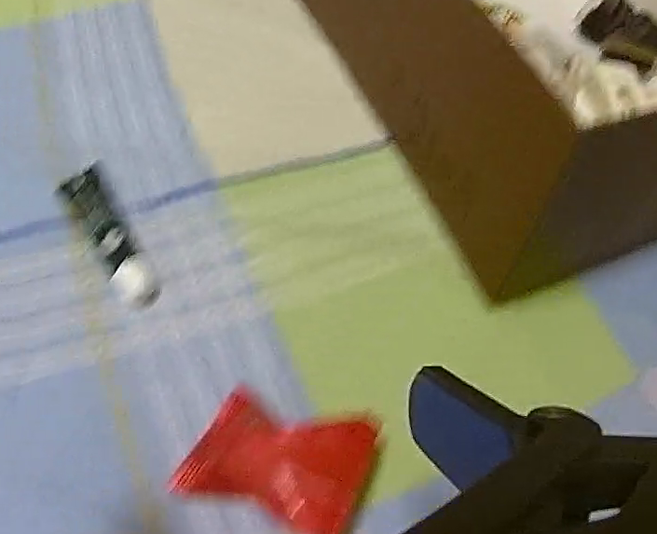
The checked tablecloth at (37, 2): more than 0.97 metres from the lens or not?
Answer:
no
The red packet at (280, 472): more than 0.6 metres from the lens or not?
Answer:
no
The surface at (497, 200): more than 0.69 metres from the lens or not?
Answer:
no
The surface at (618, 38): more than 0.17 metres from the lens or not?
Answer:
yes
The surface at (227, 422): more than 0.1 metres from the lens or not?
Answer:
yes
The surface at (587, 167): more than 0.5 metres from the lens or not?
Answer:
no
